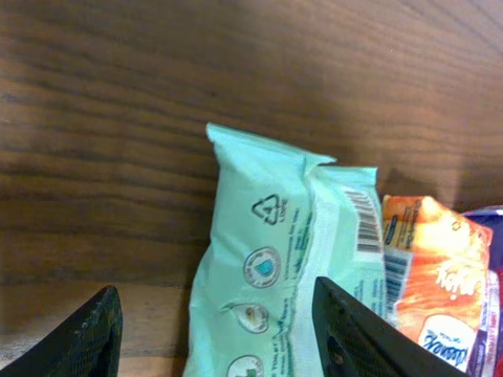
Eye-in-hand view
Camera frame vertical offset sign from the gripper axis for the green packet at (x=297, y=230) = up
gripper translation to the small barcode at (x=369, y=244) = right: 6 cm / up: 0 cm / forward: 3 cm
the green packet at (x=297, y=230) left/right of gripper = right
